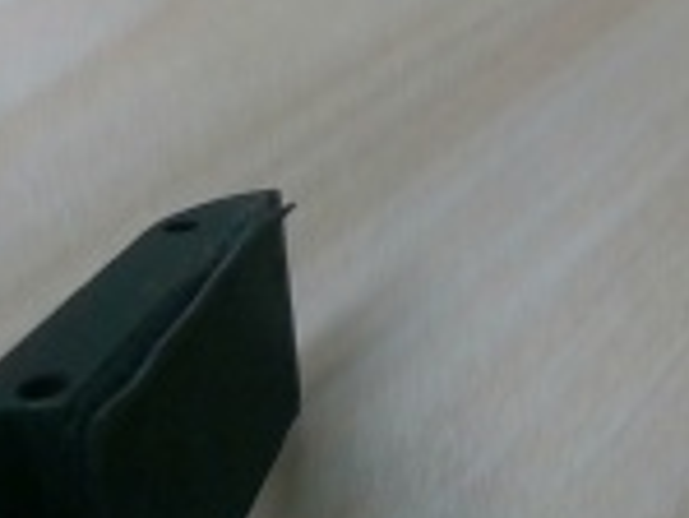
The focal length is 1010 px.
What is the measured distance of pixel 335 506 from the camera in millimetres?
111

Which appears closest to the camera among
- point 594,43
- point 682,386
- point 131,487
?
point 131,487

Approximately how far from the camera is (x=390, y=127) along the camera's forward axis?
13.0 cm

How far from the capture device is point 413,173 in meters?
0.127

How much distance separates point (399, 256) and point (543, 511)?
3.4cm

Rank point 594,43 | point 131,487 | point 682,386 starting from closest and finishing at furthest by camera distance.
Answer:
1. point 131,487
2. point 682,386
3. point 594,43

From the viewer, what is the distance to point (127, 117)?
13.7cm

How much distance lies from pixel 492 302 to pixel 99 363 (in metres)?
0.057

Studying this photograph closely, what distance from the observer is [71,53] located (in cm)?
14.3

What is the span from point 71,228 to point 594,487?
6.9 cm

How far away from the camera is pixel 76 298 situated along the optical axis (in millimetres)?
80

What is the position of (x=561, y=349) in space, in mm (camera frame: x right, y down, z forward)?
(25, 10, 113)

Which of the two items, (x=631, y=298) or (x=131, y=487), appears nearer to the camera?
(x=131, y=487)

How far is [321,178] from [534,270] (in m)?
0.029

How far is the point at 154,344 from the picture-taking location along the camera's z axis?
0.247 ft

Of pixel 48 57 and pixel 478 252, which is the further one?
pixel 48 57

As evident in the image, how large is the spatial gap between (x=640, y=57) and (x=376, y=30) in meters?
0.036

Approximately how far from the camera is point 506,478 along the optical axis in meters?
0.109

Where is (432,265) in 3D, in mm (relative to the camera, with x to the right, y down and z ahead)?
(11, 1, 121)

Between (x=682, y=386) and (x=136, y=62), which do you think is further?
(x=136, y=62)

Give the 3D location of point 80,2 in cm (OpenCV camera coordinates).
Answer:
(-3.5, -3.5, 14.7)

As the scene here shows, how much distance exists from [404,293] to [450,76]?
0.103 feet

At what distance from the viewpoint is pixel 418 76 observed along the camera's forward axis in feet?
0.437
